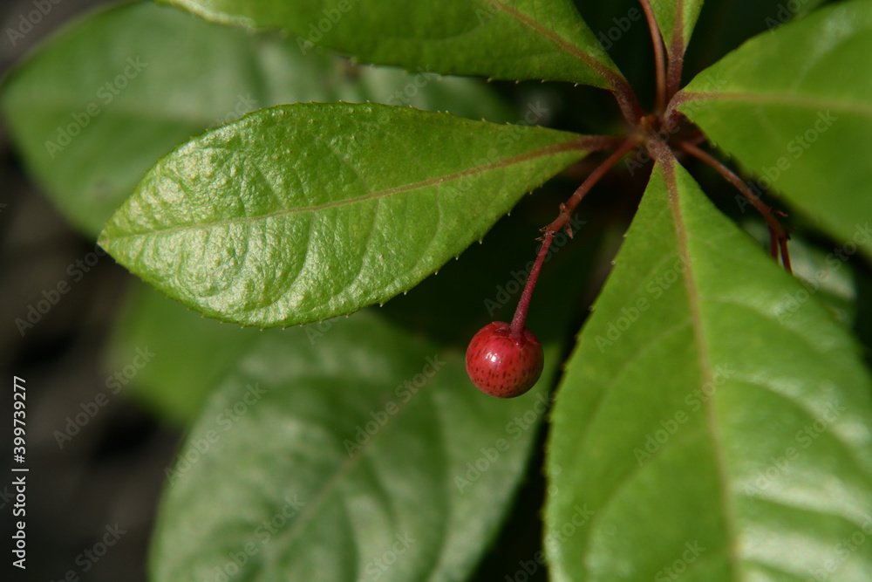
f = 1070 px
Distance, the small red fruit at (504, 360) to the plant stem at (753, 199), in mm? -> approx 26 mm
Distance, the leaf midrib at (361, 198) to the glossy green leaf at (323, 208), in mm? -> approx 4 mm
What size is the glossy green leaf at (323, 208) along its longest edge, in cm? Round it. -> Estimated 4 cm.
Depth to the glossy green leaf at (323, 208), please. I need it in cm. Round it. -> Looks like 10 cm.
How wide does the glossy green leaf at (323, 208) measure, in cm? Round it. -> 2 cm
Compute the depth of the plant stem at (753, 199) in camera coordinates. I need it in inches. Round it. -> 4 in, roughly.
